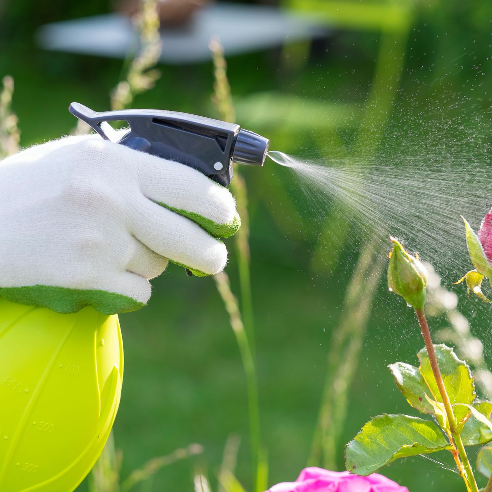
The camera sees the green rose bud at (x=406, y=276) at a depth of 52.3 cm.
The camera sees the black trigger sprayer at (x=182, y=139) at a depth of 64.0 cm.
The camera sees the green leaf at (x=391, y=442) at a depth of 55.3 cm.
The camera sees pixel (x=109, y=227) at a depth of 61.6 cm.
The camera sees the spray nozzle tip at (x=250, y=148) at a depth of 63.7 cm.
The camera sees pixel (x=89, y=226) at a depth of 61.4 cm.
